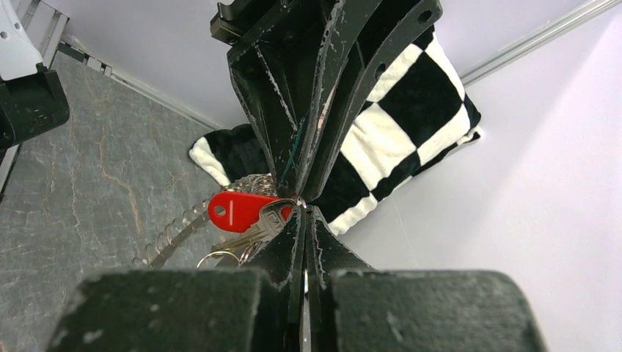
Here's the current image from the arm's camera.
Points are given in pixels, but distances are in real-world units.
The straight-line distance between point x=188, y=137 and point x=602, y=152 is 86cm.
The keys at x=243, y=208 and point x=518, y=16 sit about 86cm from each other.
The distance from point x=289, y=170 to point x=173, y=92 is 66cm.
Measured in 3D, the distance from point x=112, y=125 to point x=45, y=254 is 24cm.
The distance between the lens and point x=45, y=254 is 38cm.
